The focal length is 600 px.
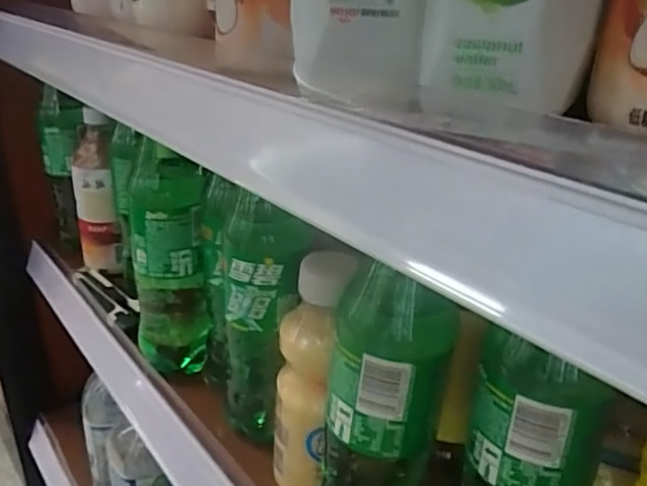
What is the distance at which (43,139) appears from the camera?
683mm

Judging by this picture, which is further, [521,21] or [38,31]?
[38,31]

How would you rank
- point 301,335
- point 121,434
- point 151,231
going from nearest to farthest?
point 301,335 → point 151,231 → point 121,434

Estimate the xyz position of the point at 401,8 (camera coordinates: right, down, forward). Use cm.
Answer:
(2.9, -8.6, 22.2)

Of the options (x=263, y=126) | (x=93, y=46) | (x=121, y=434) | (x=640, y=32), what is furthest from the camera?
(x=121, y=434)

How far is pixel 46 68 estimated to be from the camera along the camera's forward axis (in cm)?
47.5

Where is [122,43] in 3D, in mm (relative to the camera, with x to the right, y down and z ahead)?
(-126, -125, 370)

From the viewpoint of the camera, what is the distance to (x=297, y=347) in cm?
35.7

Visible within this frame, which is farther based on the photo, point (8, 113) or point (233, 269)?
point (8, 113)

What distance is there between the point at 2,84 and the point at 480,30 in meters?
0.661

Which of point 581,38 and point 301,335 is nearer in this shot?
point 581,38

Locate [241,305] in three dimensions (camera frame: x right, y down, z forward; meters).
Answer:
(-0.055, 0.042, 0.393)

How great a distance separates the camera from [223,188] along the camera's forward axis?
1.469 ft

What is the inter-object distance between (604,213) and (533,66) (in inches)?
2.95

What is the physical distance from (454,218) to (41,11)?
48.5 cm

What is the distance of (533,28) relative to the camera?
19.6 centimetres

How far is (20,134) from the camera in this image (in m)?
0.714

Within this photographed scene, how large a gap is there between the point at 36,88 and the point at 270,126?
52.5cm

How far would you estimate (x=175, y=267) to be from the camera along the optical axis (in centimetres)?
46.3

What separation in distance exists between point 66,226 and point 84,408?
231 mm

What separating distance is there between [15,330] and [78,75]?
0.586 m

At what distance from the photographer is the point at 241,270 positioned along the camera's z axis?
380 millimetres

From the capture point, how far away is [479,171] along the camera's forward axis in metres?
0.170
